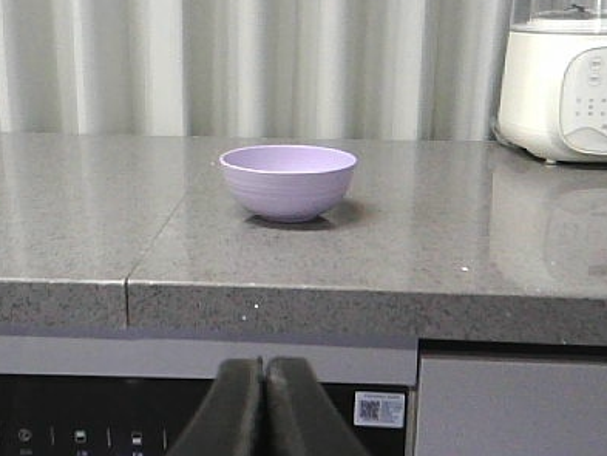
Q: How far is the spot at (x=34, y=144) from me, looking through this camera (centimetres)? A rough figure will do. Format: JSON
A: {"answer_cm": 108}
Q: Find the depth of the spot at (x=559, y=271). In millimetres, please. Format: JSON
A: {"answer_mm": 616}
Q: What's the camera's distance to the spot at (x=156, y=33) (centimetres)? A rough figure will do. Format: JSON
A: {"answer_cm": 115}
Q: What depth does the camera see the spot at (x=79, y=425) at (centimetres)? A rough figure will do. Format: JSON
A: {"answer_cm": 62}
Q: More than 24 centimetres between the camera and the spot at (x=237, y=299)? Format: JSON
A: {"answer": true}
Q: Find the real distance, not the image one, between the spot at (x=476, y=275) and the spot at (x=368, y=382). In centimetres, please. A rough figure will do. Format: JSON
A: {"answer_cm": 12}
